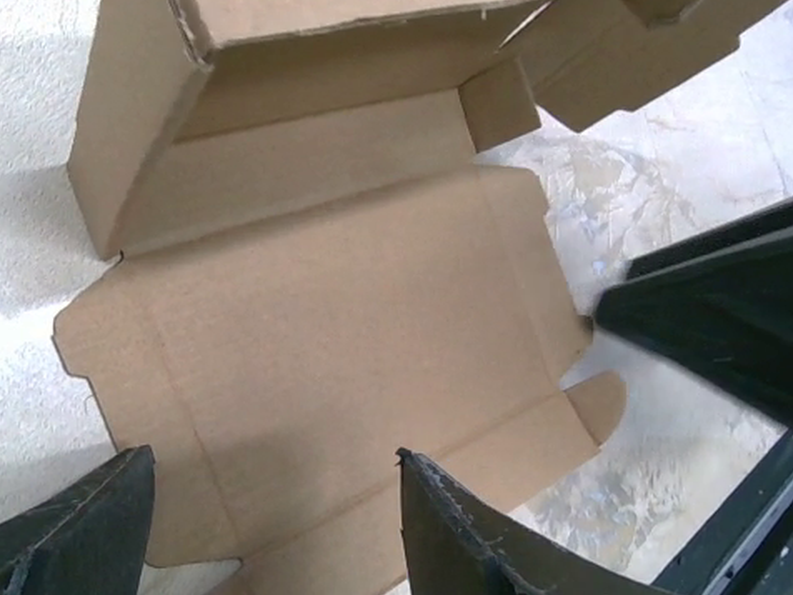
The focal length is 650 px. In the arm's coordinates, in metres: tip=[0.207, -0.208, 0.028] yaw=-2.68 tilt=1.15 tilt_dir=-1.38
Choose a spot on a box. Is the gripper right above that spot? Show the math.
Box: at (335, 295)
Going straight down, the gripper lands at: (237, 472)
Gap right in the image ≈ 0.026 m
Gap up in the image ≈ 0.050 m
Image right, in the arm's axes = (cos(yaw), sin(yaw)) = (cos(-2.68), sin(-2.68)) = (-0.895, -0.445)
Image up, in the arm's axes = (-sin(yaw), cos(yaw)) = (0.445, -0.895)
Move = gap right · image right + gap up · image up = 0.026 · (-0.895, -0.445) + 0.050 · (0.445, -0.895) = (-0.001, -0.056) m
New position = tip + move = (0.207, -0.208) + (-0.001, -0.056) = (0.206, -0.264) m
Length of the move = √((-0.001)² + (-0.056)²) = 0.056 m
Lined up (within 0.02 m)? 0.056 ≥ 0.02, so no
